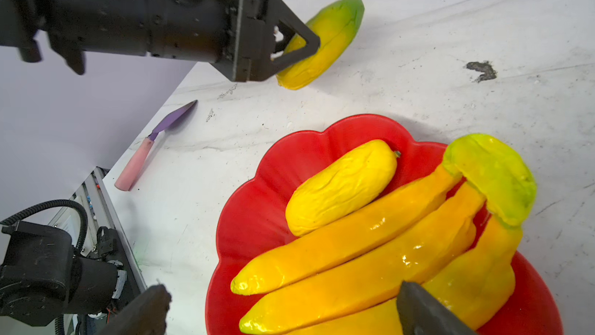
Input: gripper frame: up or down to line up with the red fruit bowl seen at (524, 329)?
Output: down
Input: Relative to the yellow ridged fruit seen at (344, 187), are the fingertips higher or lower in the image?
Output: lower
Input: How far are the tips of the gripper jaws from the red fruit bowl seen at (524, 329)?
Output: 15.2 cm
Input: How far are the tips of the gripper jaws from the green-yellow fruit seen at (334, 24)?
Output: 25.0 cm
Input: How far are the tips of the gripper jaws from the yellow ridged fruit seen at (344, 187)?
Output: 13.7 cm
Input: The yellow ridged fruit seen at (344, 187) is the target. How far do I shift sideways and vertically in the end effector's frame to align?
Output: right 5.8 cm; down 3.3 cm
